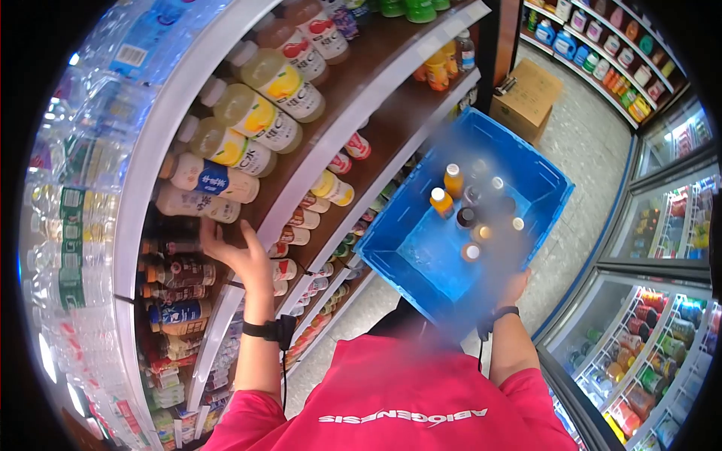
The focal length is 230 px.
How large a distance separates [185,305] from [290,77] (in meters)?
0.510

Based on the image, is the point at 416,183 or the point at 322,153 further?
the point at 416,183

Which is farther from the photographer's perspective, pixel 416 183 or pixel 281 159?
pixel 416 183

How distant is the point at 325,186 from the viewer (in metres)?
0.535

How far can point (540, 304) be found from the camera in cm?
111.0

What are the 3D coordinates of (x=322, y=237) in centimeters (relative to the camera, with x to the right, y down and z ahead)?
(-16.3, -3.0, 70.2)

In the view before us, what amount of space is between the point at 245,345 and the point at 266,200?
264 mm

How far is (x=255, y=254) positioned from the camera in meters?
0.336

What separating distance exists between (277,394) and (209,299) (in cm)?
30.7

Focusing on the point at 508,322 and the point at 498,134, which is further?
the point at 498,134

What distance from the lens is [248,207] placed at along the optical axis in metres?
0.417

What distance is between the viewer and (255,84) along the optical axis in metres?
0.230

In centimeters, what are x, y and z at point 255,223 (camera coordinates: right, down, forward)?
(-23.4, -4.5, 40.7)

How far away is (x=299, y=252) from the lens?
72.9 cm

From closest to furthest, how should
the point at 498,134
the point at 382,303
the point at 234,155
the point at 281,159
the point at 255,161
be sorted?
the point at 234,155 → the point at 255,161 → the point at 281,159 → the point at 498,134 → the point at 382,303

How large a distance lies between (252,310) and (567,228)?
161.8 cm

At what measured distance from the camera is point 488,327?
0.457 m

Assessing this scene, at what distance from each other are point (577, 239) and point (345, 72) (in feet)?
5.017

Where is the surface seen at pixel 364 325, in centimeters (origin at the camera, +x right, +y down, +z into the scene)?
(-7.3, 53.8, 153.4)

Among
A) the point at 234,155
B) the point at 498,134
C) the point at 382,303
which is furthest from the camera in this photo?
the point at 382,303

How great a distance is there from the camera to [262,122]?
10.81 inches

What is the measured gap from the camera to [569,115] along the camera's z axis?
3.276 feet

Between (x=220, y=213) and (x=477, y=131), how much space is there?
78.0 centimetres
